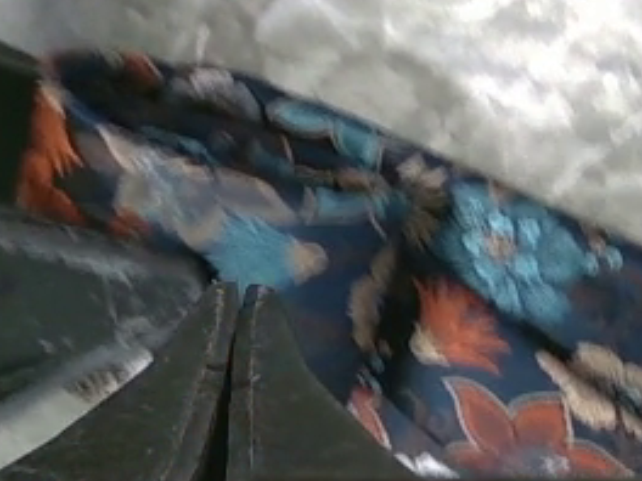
Input: depth of point (519, 353)
(in inches) Leave out the unit.
Output: 7.3
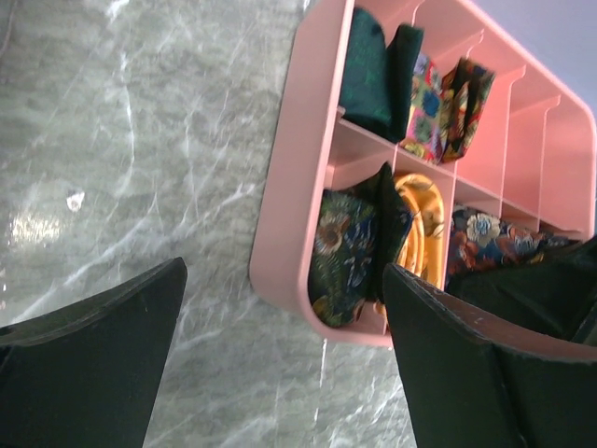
Input: depth of point (142, 232)
(in inches) Leave out the unit.
Output: 8.4
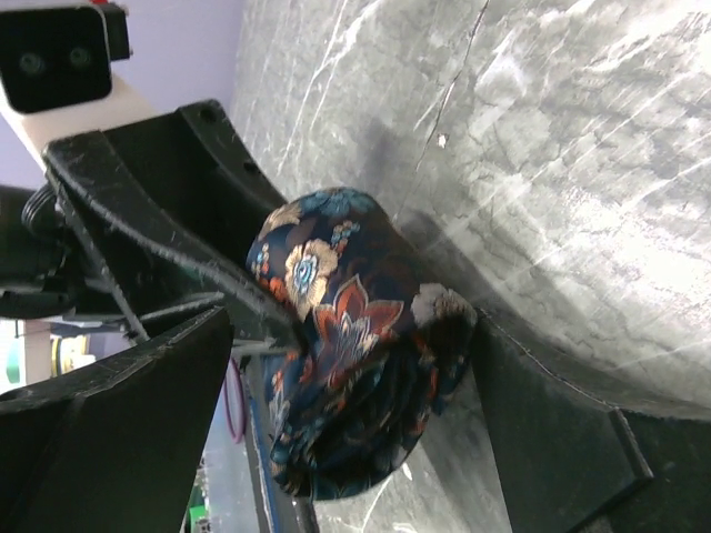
Input: depth of point (34, 482)
(in inches) Leave out the unit.
Output: 2.5
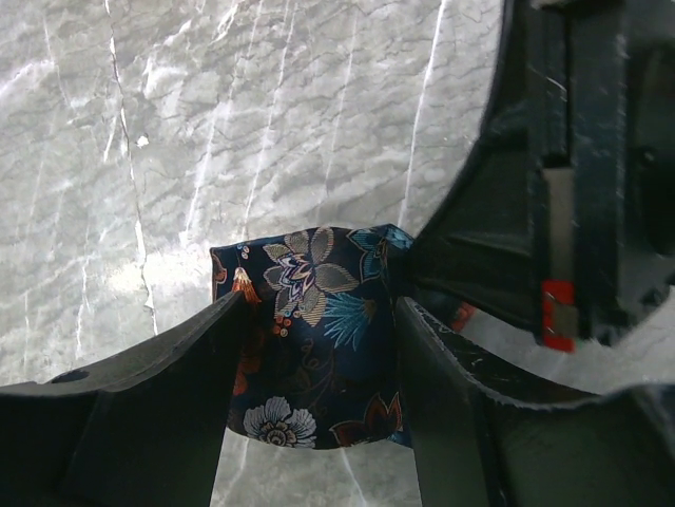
Input: depth of point (525, 75)
(in inches) Leave out the unit.
Output: 4.7
